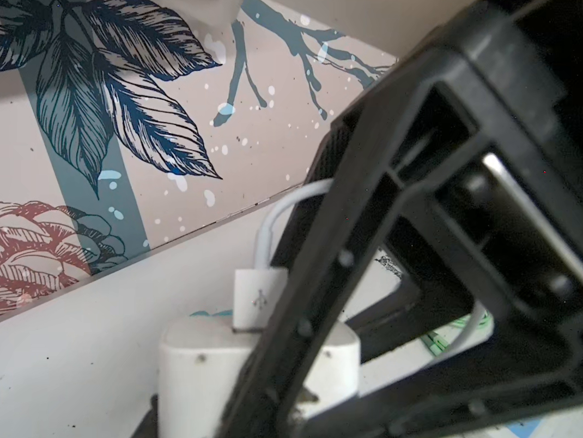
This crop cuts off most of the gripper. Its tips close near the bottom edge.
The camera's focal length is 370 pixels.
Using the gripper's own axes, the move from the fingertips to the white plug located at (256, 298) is 0.000 meters to the right, 0.033 meters up and 0.007 meters forward.
